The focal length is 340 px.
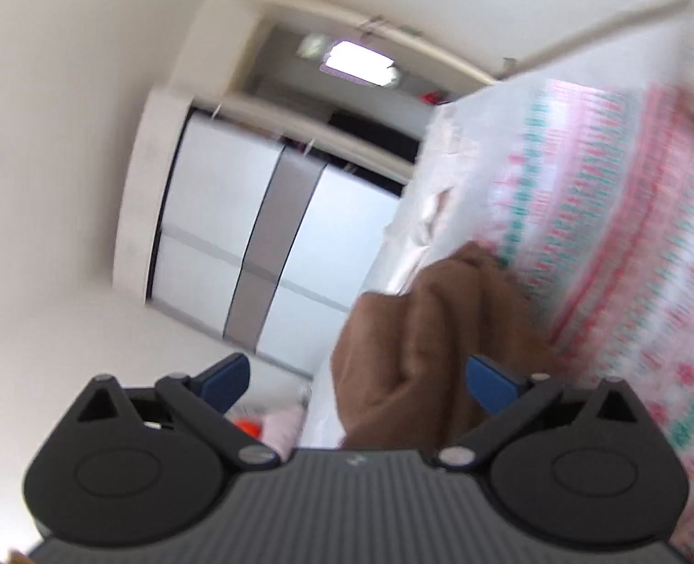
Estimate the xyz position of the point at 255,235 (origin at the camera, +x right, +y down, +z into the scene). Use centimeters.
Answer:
(-61.9, -31.6, 223.9)

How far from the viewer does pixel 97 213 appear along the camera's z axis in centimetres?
218.7

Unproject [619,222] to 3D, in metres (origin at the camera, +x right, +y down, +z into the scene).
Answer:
(0.204, -0.044, 0.193)

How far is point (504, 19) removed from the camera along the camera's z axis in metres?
0.992

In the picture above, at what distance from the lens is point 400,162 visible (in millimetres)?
2291

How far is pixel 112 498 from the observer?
0.038 metres

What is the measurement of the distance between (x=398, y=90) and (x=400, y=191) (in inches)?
79.39

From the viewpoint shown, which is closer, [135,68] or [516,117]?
[516,117]

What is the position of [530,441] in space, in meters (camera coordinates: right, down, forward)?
(0.036, 0.032, 0.056)

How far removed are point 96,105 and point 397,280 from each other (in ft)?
7.653

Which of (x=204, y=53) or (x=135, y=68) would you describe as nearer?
(x=135, y=68)

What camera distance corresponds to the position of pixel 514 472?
0.048 metres

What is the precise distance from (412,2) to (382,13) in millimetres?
280

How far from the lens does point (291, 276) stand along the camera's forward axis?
233.3 cm

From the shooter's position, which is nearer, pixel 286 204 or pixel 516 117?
pixel 516 117

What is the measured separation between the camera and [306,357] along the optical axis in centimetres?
261.4

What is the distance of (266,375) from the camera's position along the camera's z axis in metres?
2.554

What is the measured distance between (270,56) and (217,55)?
1312mm

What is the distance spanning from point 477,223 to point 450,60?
1557 mm

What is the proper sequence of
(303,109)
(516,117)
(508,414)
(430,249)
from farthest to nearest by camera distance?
(303,109)
(430,249)
(516,117)
(508,414)

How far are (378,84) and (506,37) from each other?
2.474 m

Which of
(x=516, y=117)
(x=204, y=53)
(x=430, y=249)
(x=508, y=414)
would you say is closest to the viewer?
(x=508, y=414)

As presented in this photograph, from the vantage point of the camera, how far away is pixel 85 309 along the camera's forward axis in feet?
7.072
